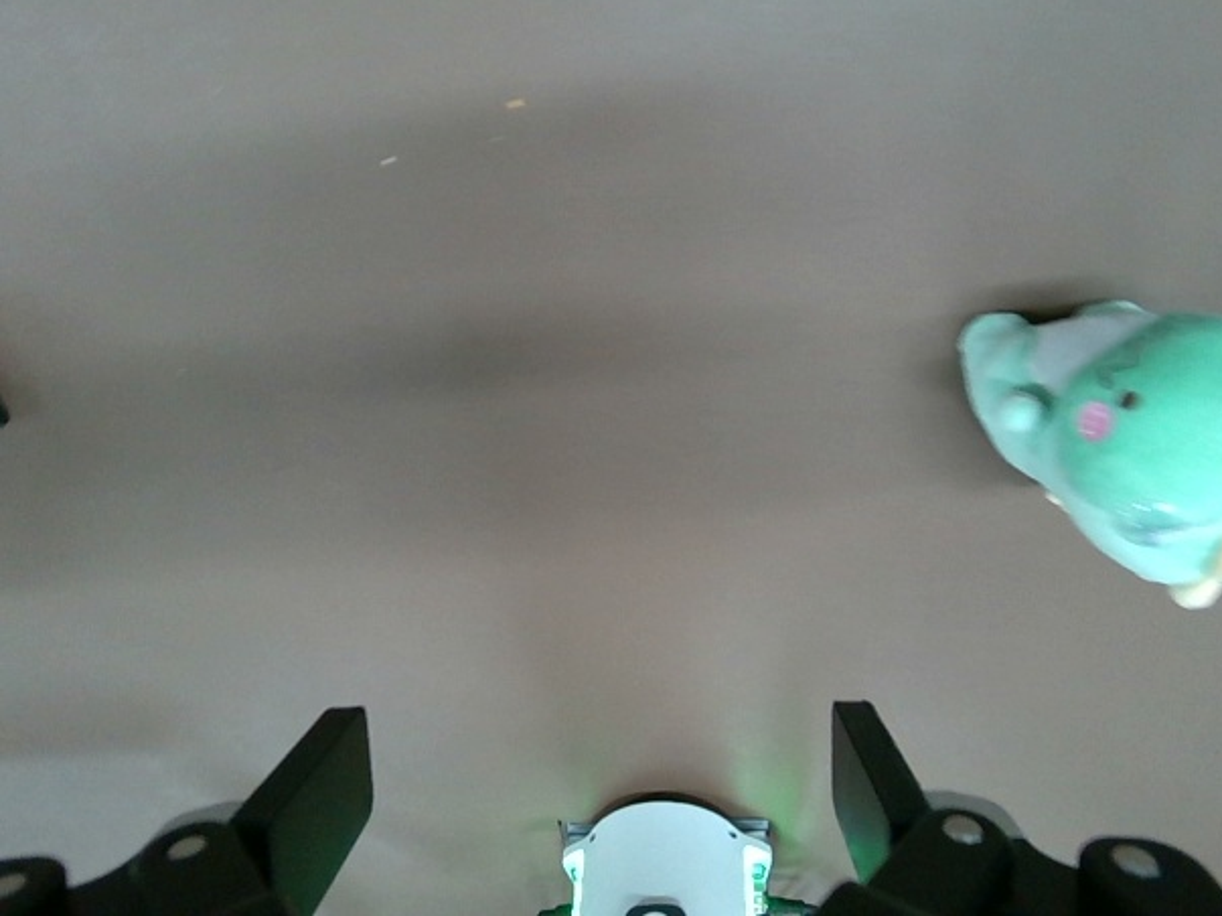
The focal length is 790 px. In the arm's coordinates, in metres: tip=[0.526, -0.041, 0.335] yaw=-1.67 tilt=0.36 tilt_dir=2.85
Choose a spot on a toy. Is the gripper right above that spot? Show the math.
Toy: at (1150, 420)
Going straight down, the gripper lands at: (668, 276)
Gap right in the picture ≈ 0.208 m
Gap up in the picture ≈ -0.016 m
Picture right, in the arm's axes = (cos(yaw), sin(yaw)) = (cos(-1.67), sin(-1.67)) = (-0.099, -0.995)
Picture up, in the arm's axes = (-sin(yaw), cos(yaw)) = (0.995, -0.099)
Move = gap right × picture right + gap up × picture up = 0.208 × (-0.099, -0.995) + (-0.016) × (0.995, -0.099) = (-0.037, -0.205) m
Target = tip + move = (0.526, -0.041) + (-0.037, -0.205) = (0.489, -0.246) m
Length of the move = √((-0.037)² + (-0.205)²) = 0.208 m
Lined up (within 0.02 m)? 0.208 ≥ 0.02, so no
